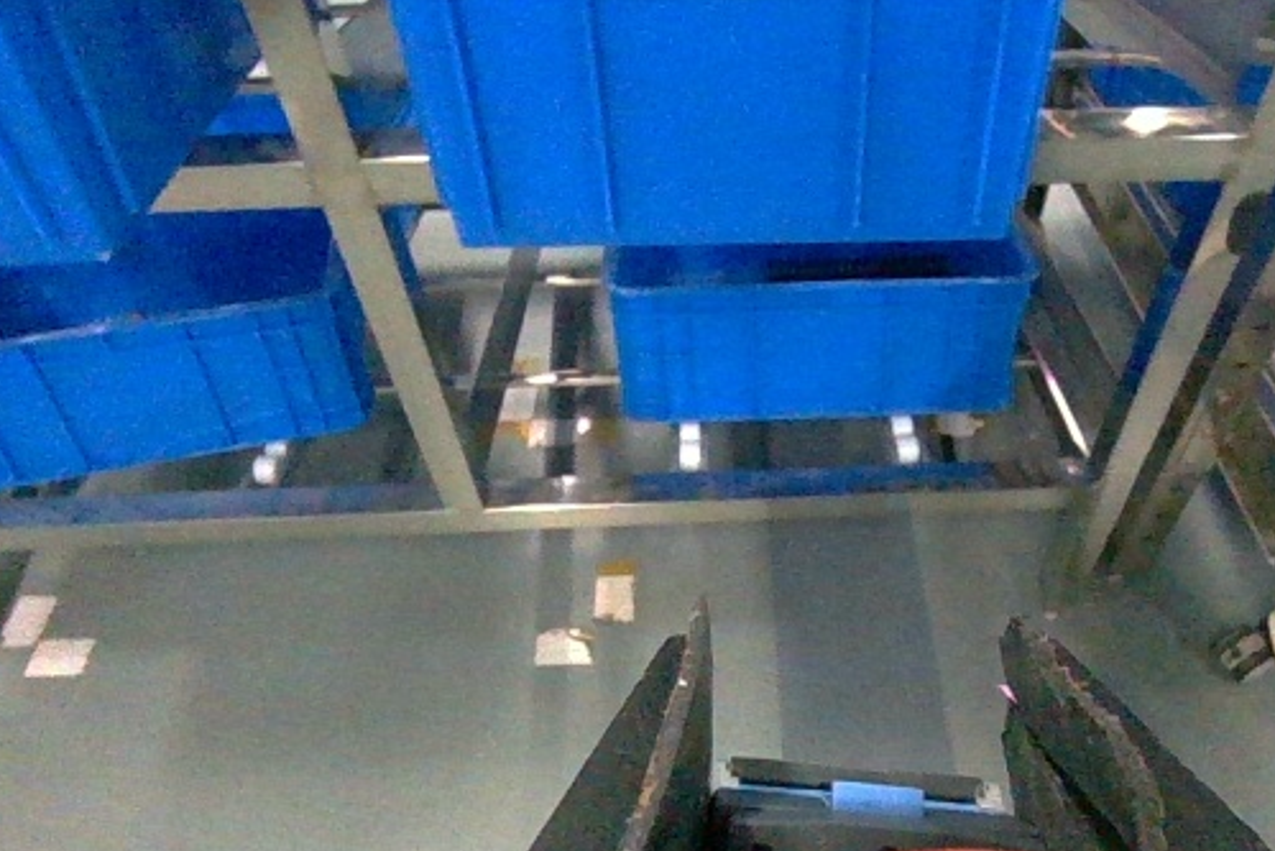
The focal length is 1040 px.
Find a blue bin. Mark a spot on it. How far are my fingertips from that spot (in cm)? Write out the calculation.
Where the fingertips would meet: at (853, 680), depth ≈ 10.0 cm
Blue bin: at (691, 24), depth ≈ 49.6 cm
Ahead = object depth − fingertip depth = 49.6 − 10.0 = 39.6 cm
Right of the fingertips ≈ -4.4 cm
Down from the fingertips ≈ -22.6 cm
Straight-line distance = √(ahead² + right² + down²) = √(39.6² + (-4.4)² + (-22.6)²) = 45.8 cm
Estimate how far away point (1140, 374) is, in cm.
92.5
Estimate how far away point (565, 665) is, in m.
1.190
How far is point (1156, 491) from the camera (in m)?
1.114
